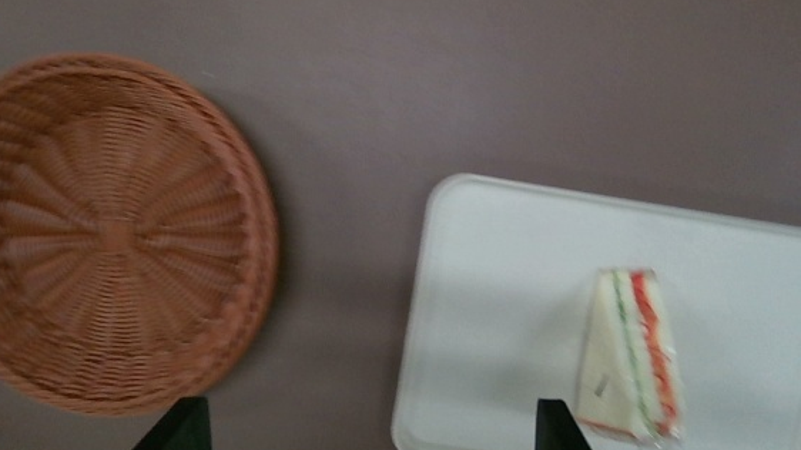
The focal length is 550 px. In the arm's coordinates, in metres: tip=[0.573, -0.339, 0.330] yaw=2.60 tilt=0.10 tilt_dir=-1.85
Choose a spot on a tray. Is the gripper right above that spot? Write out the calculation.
Tray: pixel (500, 306)
Going straight down, the gripper lands at: (412, 260)
Error right in the image ~ 0.078 m
Error up in the image ~ -0.041 m
Image right, in the arm's axes = (cos(yaw), sin(yaw)) = (cos(2.60), sin(2.60)) = (-0.857, 0.516)
Image up, in the arm's axes = (-sin(yaw), cos(yaw)) = (-0.516, -0.857)
Move = error right * image right + error up * image up = 0.078 * (-0.857, 0.516) + (-0.041) * (-0.516, -0.857) = (-0.046, 0.075) m
Goal = tip + move = (0.573, -0.339) + (-0.046, 0.075) = (0.527, -0.264) m
Length of the move = sqrt((-0.046)**2 + 0.075**2) = 0.088 m
Lined up (within 0.02 m)? 0.088 >= 0.02, so no
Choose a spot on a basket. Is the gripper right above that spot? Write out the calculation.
Basket: pixel (94, 229)
Going straight down, the gripper lands at: (412, 260)
Error right in the image ~ -0.276 m
Error up in the image ~ 0.031 m
Image right, in the arm's axes = (cos(yaw), sin(yaw)) = (cos(2.60), sin(2.60)) = (-0.857, 0.516)
Image up, in the arm's axes = (-sin(yaw), cos(yaw)) = (-0.516, -0.857)
Move = error right * image right + error up * image up = -0.276 * (-0.857, 0.516) + 0.031 * (-0.516, -0.857) = (0.221, -0.169) m
Goal = tip + move = (0.573, -0.339) + (0.221, -0.169) = (0.794, -0.508) m
Length of the move = sqrt(0.221**2 + (-0.169)**2) = 0.278 m
Lined up (within 0.02 m)? 0.278 >= 0.02, so no
